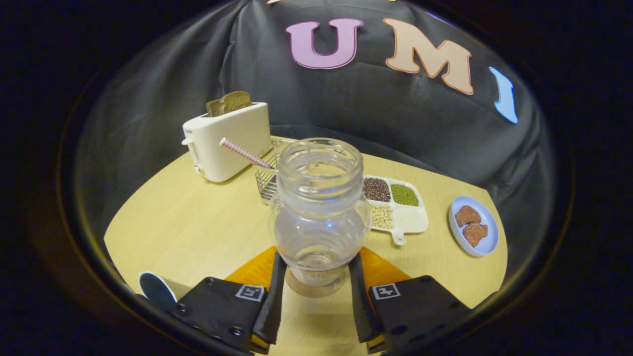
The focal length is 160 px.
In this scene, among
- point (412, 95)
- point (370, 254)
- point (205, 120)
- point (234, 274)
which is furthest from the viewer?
point (412, 95)

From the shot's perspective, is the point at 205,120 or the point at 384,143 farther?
the point at 384,143

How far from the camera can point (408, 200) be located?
0.972ft

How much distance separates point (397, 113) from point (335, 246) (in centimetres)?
57.1

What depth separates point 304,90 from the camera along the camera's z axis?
1.874 ft

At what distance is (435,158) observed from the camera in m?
0.498

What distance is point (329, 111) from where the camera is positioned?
1.962 ft

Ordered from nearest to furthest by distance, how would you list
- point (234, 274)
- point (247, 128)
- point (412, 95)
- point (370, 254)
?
point (234, 274) → point (370, 254) → point (247, 128) → point (412, 95)

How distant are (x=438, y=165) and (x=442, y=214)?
331 millimetres

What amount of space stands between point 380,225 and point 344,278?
115 mm

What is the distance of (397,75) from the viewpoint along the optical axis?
373 mm

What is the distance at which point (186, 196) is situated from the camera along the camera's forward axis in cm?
30.6

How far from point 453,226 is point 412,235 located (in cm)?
10.2

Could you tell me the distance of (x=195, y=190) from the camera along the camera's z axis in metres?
0.321

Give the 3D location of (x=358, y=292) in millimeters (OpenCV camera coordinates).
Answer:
(22, 73, 73)

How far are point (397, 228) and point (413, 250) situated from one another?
57 mm

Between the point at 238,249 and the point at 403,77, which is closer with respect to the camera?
the point at 238,249

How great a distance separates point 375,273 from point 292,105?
2.451 feet

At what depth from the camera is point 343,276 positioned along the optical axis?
19.1 cm

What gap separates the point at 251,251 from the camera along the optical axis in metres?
0.220

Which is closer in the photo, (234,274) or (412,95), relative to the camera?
(234,274)

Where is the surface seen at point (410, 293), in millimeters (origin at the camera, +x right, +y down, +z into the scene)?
(47, 66, 56)

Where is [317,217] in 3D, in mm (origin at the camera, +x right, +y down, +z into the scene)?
(-2, 18, 75)
